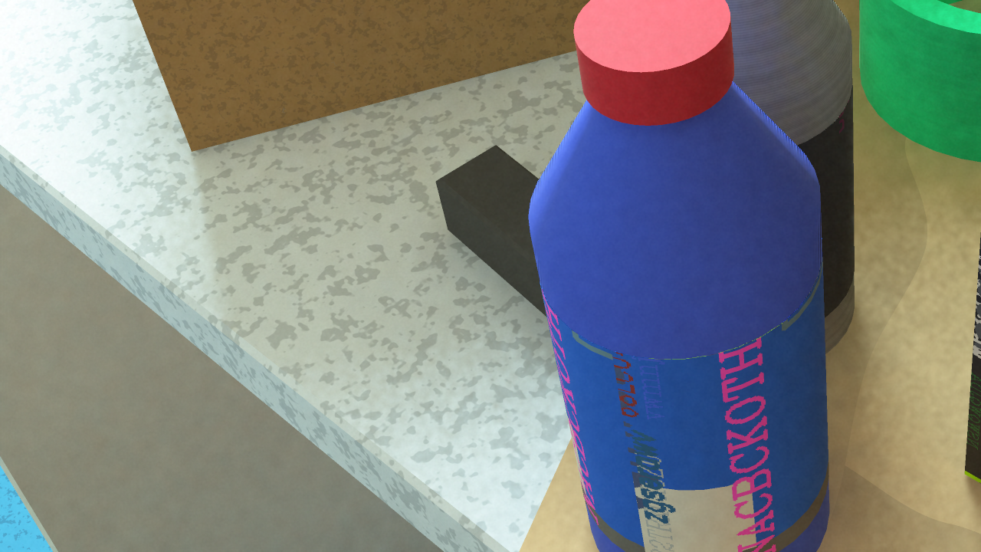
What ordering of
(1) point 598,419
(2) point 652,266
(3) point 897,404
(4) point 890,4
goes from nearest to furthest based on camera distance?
(2) point 652,266 → (1) point 598,419 → (3) point 897,404 → (4) point 890,4

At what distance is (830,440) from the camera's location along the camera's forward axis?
1.399 feet

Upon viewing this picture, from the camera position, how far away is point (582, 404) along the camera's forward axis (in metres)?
0.362

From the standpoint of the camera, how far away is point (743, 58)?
37.6cm

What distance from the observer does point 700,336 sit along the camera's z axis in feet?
1.075

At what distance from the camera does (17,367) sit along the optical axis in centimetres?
100.6

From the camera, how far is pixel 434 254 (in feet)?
1.645

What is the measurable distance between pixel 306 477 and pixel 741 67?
0.919 metres

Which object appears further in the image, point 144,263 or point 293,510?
point 293,510

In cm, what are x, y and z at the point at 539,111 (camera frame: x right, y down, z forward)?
(1.7, -5.5, 54.2)

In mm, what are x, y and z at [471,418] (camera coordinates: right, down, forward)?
(-5, 40, 453)

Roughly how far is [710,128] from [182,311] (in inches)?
9.83

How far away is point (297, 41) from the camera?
21.06 inches

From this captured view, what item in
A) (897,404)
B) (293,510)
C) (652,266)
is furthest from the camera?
(293,510)

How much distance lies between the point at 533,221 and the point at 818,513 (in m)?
0.112

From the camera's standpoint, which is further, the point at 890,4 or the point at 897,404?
the point at 890,4

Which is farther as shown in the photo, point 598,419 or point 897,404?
point 897,404

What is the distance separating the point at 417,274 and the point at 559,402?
0.233 ft

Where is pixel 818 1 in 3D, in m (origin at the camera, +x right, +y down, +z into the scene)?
(0.078, -0.065, 0.383)

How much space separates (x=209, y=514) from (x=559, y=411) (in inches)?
31.04

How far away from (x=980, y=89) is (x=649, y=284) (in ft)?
0.636

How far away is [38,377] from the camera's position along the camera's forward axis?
1021mm

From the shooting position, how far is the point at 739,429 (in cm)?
35.0
